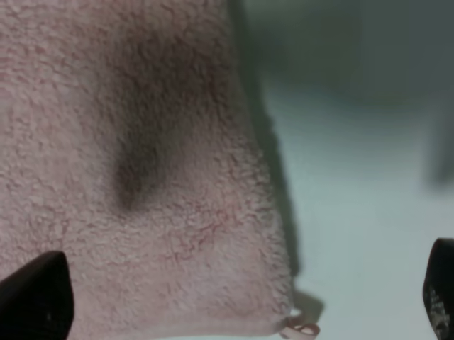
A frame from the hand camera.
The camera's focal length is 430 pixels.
Q: Find: distance between gripper tips and the towel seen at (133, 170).
A: 5.0 cm
